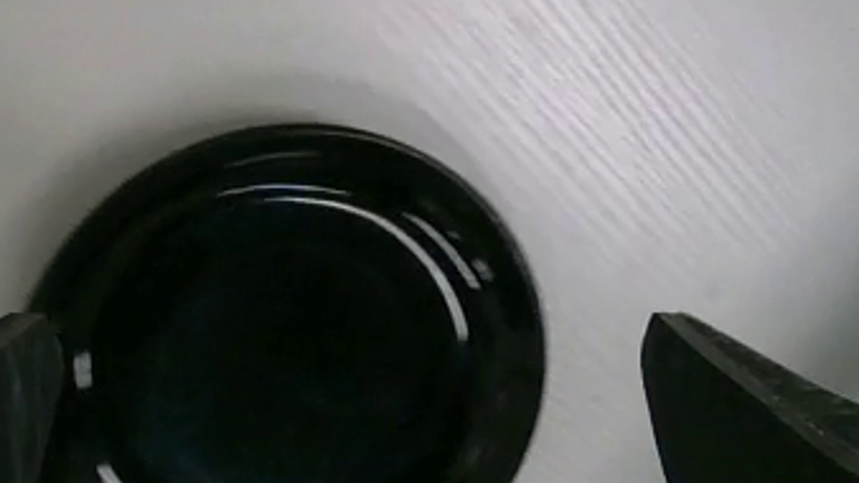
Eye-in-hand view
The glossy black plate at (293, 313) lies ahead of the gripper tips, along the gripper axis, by 7 centimeters.
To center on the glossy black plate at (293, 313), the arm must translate left.
